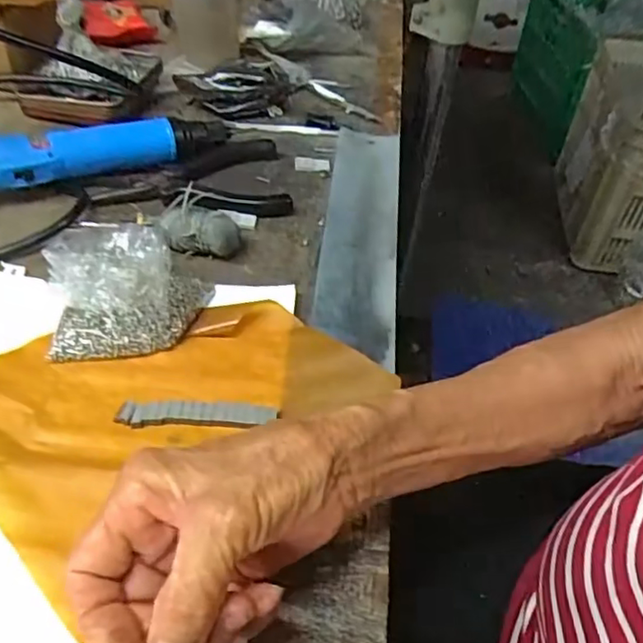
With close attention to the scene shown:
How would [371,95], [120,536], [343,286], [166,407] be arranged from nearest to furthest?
[120,536]
[166,407]
[343,286]
[371,95]

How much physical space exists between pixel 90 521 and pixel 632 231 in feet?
4.891

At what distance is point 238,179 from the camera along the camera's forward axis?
0.505m

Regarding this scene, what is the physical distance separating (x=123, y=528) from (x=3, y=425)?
0.142m

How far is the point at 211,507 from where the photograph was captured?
0.205 meters

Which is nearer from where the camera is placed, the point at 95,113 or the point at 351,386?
the point at 351,386

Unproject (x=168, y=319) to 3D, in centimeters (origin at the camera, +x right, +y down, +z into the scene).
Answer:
(-8.9, -0.1, 36.8)

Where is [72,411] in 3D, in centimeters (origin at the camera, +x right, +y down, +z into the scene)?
(-13.4, 4.8, 33.6)

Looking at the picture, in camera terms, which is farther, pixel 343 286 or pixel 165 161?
pixel 165 161

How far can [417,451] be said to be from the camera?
0.874 ft

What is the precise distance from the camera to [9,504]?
27.9 cm

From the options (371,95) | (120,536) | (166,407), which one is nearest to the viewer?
(120,536)

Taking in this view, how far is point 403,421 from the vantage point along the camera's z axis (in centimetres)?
26.0

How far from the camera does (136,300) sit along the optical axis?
353 millimetres

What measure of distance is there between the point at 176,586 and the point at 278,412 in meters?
0.145

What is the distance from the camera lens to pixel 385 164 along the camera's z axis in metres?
0.523

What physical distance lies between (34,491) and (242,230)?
0.241 m

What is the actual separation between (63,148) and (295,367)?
264mm

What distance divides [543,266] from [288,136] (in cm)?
118.3

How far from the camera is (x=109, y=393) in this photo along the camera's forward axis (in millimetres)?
344

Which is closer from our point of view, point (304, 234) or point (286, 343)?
point (286, 343)

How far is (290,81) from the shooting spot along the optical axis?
0.657 metres

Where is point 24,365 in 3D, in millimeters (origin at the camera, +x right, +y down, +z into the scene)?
(-170, 25, 359)
